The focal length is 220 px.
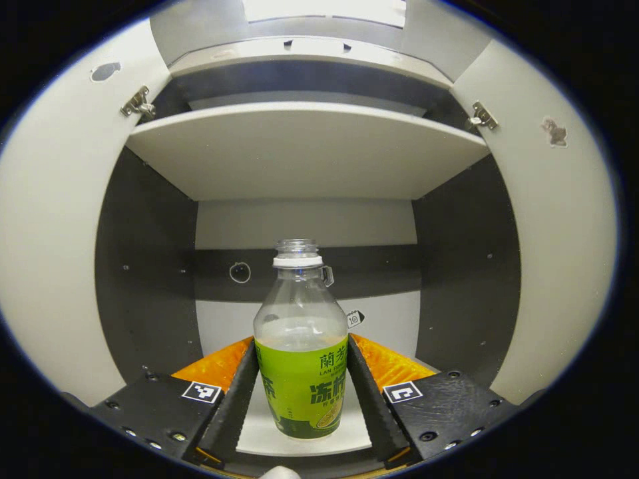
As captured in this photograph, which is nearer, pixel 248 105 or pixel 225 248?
pixel 248 105

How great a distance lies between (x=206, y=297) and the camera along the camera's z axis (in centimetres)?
34.3

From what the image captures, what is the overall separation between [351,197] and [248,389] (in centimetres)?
41.5

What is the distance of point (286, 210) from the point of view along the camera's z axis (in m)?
0.405

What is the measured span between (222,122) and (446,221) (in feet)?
1.249

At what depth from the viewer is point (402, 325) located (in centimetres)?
39.7

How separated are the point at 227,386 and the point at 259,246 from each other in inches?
12.76

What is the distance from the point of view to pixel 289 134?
232mm

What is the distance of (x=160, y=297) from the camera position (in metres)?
0.239

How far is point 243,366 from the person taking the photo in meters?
0.093

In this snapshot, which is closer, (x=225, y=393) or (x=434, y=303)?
(x=225, y=393)

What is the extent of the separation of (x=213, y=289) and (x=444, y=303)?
42.4 cm

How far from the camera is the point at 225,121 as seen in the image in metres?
0.188

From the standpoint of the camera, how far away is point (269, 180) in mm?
348

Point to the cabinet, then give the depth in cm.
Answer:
[305,159], 29.6 cm

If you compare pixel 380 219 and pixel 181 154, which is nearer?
pixel 181 154

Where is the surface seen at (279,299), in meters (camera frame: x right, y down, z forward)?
(-0.023, 0.040, 0.119)

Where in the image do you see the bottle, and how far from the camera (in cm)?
(300, 346), 10.2 cm

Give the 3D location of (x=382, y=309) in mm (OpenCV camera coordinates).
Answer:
(130, 159, 398)
